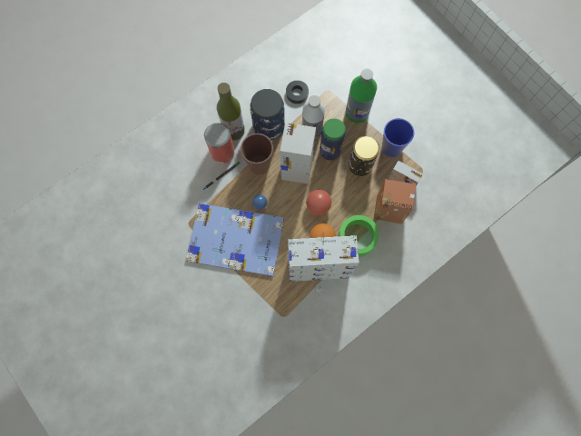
What's the z-distance of pixel (333, 136) from the camera (centimetres)? Tell me briefly.
Depth: 129 centimeters.
300 centimeters — is the can at (220, 143) closer than that to the camera? (yes/no)
yes
Which is the closer of the two, pixel (103, 74) or the bottle at (360, 96)? Tell me briefly.
Looks like the bottle at (360, 96).
